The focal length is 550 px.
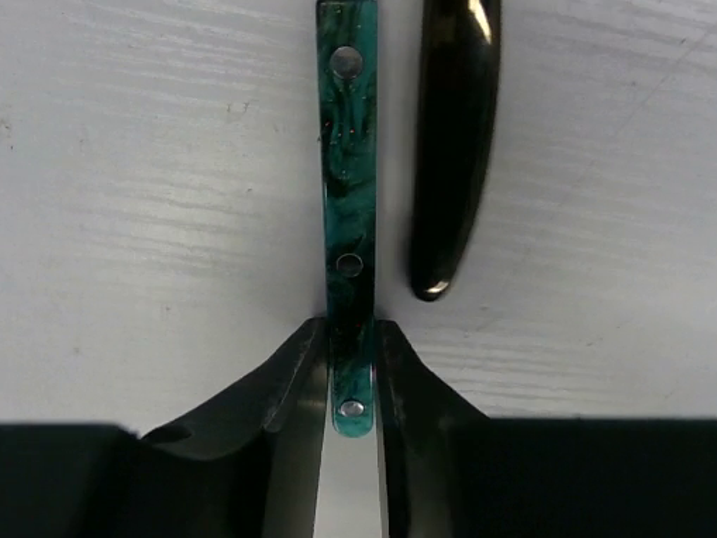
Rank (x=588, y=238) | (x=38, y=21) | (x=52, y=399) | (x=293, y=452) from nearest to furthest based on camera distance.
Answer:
(x=293, y=452)
(x=38, y=21)
(x=588, y=238)
(x=52, y=399)

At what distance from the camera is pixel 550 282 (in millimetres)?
139

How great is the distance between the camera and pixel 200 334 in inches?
5.80

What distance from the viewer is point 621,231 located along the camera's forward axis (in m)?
0.132

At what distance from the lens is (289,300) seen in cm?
14.2

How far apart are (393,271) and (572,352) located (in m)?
0.056

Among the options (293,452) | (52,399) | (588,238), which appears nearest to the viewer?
(293,452)

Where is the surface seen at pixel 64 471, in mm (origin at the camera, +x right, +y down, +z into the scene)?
(-17, 12, 33)

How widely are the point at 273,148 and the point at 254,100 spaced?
1.1 cm

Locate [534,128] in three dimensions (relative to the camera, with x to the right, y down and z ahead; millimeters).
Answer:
(39, -31, 120)

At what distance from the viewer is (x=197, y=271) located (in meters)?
0.138

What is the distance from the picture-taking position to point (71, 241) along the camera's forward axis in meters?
0.134

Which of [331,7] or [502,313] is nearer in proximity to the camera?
[331,7]

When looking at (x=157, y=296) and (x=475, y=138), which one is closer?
(x=475, y=138)

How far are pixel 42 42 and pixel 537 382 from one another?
0.477 feet

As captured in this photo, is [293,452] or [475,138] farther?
[475,138]

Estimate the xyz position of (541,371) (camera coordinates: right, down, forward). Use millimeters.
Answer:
(51, 29, 153)

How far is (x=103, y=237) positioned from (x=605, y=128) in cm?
11.9

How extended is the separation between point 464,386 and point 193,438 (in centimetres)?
10.1

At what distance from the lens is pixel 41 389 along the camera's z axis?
157 mm

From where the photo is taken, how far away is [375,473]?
0.174 meters

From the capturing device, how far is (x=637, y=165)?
124mm

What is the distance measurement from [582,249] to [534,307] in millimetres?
19
